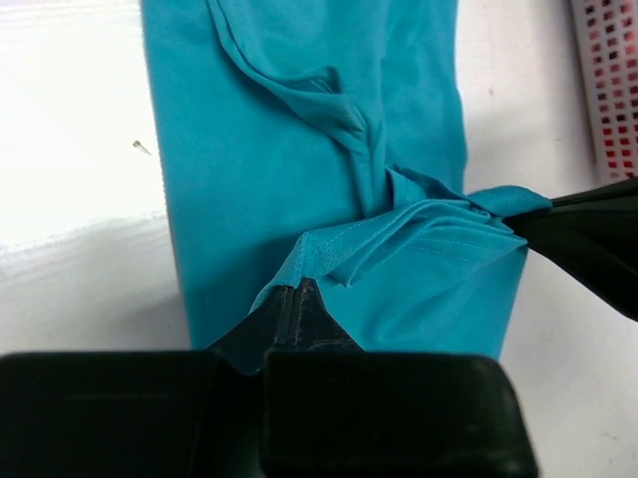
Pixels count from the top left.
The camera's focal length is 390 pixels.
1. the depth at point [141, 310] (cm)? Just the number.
19
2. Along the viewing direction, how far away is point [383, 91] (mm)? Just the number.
246
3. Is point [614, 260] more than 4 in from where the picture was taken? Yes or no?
Yes.
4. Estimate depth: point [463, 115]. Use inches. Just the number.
11
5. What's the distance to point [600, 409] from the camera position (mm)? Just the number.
409
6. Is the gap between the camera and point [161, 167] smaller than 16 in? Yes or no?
Yes.
